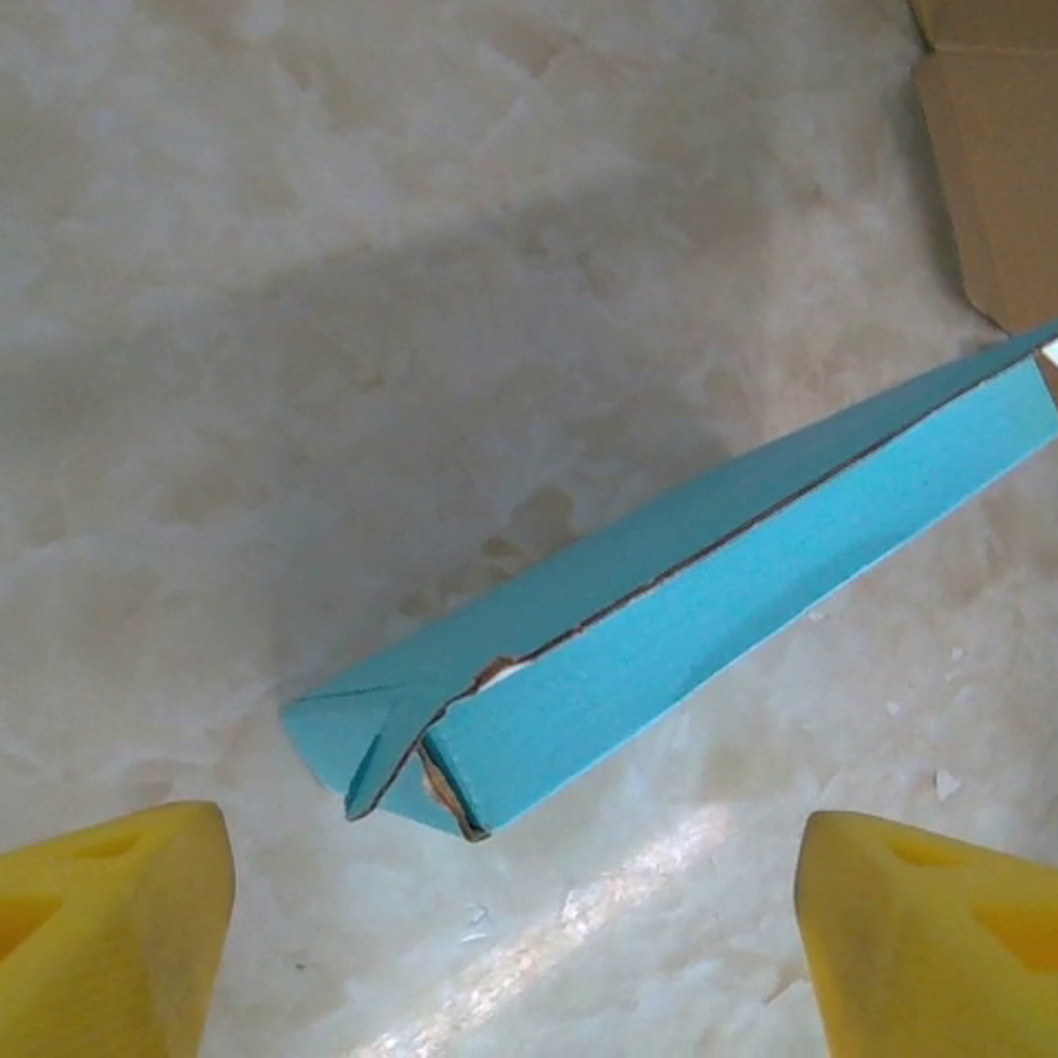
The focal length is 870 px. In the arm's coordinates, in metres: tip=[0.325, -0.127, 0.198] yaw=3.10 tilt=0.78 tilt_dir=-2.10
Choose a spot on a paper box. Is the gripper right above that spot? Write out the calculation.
Paper box: at (486, 710)
Spot straight below the gripper: (251, 772)
Gap right in the picture ≈ 0.019 m
Gap up in the picture ≈ 0.016 m
Picture right, in the arm's axes = (cos(yaw), sin(yaw)) = (cos(3.10), sin(3.10)) = (-0.999, 0.042)
Picture up, in the arm's axes = (-sin(yaw), cos(yaw)) = (-0.042, -0.999)
Move = gap right × picture right + gap up × picture up = 0.019 × (-0.999, 0.042) + 0.016 × (-0.042, -0.999) = (-0.020, -0.015) m
Goal = tip + move = (0.325, -0.127) + (-0.020, -0.015) = (0.305, -0.142) m
Distance to move = √((-0.020)² + (-0.015)²) = 0.025 m
Lined up (within 0.02 m)? 0.025 ≥ 0.02, so no
